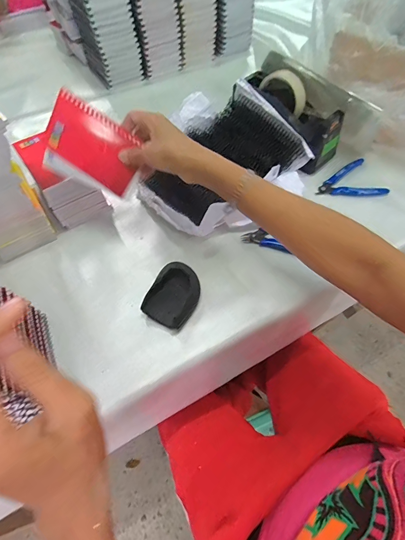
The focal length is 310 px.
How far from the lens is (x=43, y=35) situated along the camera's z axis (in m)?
0.842

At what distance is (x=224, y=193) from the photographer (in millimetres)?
370

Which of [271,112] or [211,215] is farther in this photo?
[271,112]

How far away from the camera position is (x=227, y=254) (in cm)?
47.4

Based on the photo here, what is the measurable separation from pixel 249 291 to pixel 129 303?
17.0cm

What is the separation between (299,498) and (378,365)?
831 mm

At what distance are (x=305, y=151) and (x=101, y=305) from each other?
413 mm

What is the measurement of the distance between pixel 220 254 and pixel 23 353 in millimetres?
337

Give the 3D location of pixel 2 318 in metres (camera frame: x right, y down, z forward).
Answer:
(-0.100, 0.024, 0.156)

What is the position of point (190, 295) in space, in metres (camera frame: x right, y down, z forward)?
(-0.016, 0.035, 0.426)

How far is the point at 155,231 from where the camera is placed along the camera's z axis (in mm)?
497

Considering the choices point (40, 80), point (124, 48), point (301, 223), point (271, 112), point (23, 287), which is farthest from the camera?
point (40, 80)

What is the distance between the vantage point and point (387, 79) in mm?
460

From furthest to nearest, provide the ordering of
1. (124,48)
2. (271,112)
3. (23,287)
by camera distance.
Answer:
(124,48)
(271,112)
(23,287)

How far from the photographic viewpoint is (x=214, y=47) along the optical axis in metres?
0.749

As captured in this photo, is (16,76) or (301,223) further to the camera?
(16,76)

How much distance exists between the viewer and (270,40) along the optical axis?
809mm

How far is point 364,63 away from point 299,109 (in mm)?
106

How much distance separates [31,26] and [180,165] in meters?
0.863

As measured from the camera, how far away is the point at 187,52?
0.725 meters

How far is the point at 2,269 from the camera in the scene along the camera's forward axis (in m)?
0.449

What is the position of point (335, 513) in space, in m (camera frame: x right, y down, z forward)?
(0.131, 0.240, 0.307)

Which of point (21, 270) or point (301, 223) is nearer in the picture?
point (301, 223)
